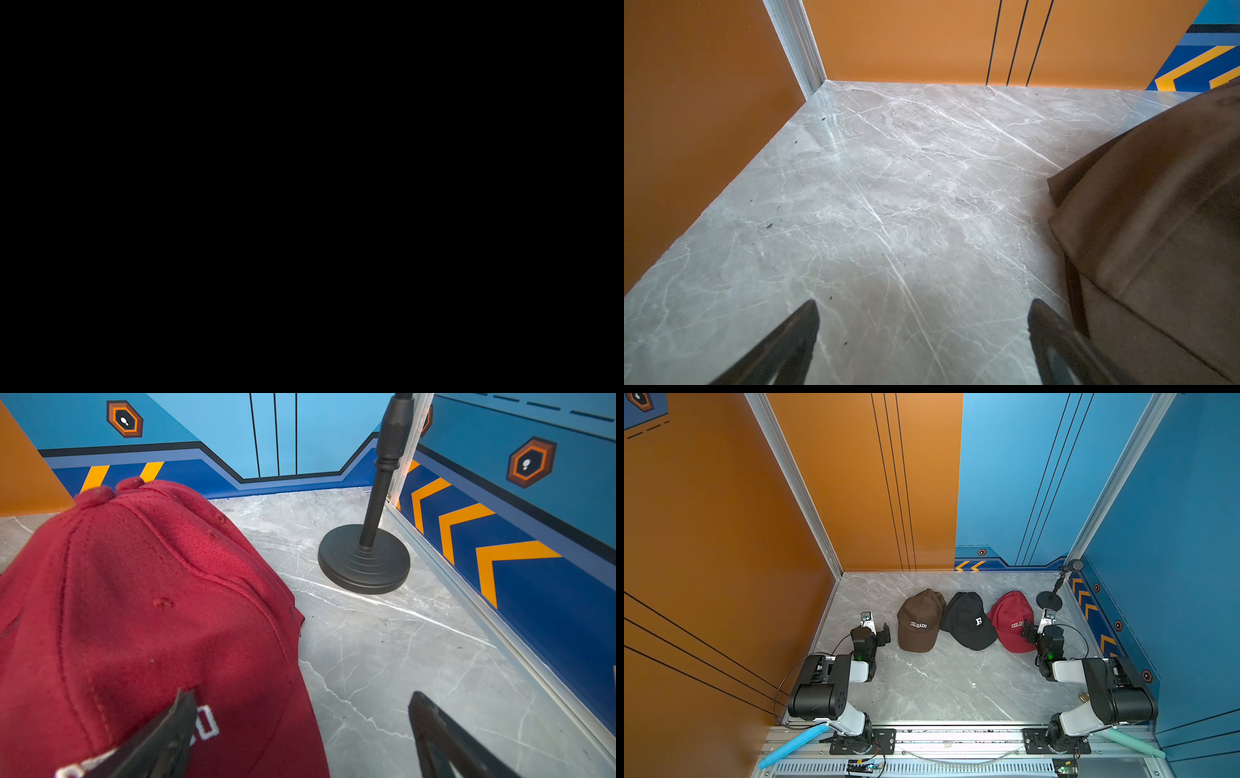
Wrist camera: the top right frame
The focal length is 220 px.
The brown caps at 1158,216 sideways from the fingers: how far?
right 5 inches
What's the depth of the brown caps at 1158,216 in this frame?
5 inches
